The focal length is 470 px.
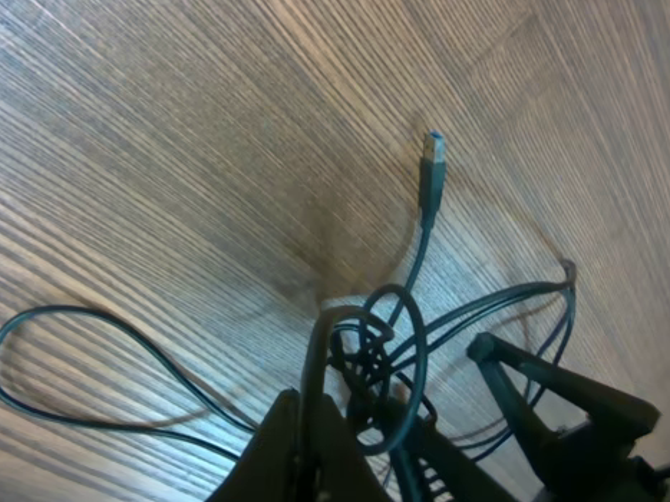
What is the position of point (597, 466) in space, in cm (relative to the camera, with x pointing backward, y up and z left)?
(-21.3, -9.7, -11.7)

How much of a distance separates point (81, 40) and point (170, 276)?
0.103 metres

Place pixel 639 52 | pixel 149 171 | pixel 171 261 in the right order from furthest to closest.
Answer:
pixel 639 52 → pixel 171 261 → pixel 149 171

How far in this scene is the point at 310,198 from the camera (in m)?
0.222

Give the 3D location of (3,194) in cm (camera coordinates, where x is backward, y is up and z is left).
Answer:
(-17.2, 2.2, 12.8)

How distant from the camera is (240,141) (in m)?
0.198

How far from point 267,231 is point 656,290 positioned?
1.034 feet

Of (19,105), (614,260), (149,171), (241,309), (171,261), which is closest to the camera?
(19,105)

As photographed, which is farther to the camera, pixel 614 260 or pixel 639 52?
pixel 614 260

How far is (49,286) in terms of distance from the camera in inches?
7.65

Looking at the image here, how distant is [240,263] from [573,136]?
0.197 meters

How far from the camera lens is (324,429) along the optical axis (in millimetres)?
75

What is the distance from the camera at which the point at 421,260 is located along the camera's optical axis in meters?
0.264

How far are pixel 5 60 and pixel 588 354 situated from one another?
0.409 meters

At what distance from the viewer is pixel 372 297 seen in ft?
0.864

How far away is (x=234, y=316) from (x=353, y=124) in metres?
0.111

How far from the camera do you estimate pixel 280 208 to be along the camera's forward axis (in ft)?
0.718

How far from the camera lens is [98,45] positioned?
16.3 cm

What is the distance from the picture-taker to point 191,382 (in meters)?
0.244

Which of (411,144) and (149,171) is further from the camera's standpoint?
(411,144)

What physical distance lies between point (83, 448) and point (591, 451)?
0.250 metres

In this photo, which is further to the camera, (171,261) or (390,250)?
(390,250)

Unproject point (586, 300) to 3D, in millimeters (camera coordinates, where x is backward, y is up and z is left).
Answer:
(-339, -35, -178)
